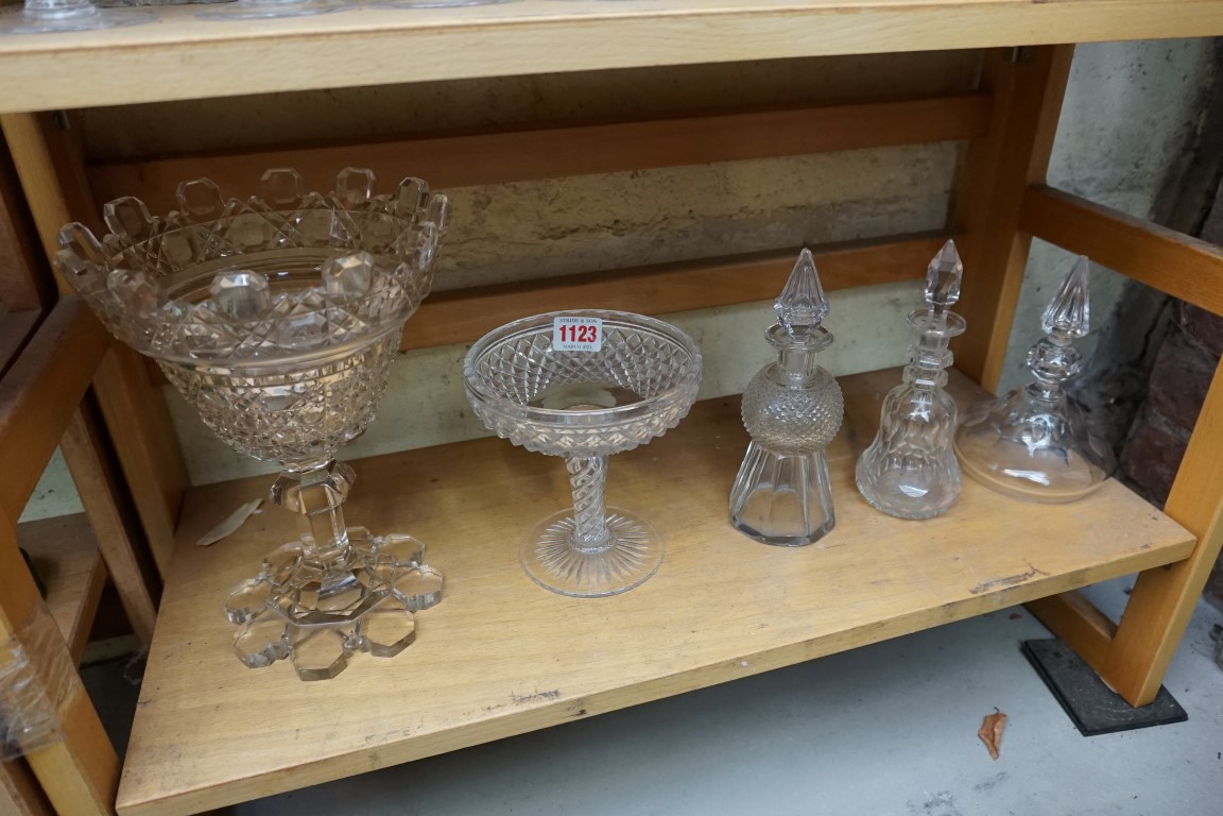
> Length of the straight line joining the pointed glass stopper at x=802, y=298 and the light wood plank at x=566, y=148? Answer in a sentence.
It comes to 26.9 cm.
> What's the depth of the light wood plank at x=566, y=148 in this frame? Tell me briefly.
Roughly 103.4 cm.
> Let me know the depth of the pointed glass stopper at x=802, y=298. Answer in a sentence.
It's 94.6 cm away.
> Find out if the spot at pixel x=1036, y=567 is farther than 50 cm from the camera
Yes.
